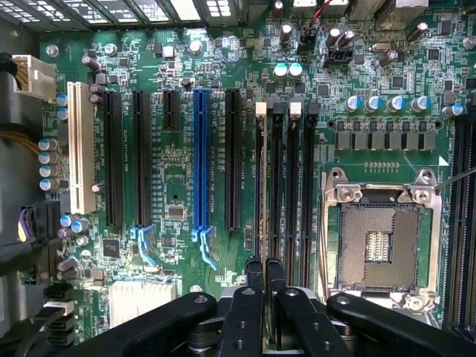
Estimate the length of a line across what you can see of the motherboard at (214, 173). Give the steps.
Physical size ~ 27.2 cm
Edges: (41, 181), (453, 163)
Apparent size = sqrt((453 - 41)**2 + (181 - 163)**2) = 412 px
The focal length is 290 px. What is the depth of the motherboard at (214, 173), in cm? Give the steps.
Distance from the camera = focal length * physical size / apparent size = 290 * 27.2 / 412 = 19.1 cm
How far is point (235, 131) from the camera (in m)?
0.19
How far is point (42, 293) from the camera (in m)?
0.21
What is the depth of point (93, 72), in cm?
19.8
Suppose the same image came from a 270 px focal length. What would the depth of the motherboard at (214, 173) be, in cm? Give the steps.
Distance from the camera = focal length * physical size / apparent size = 270 * 27.2 / 412 = 17.8 cm
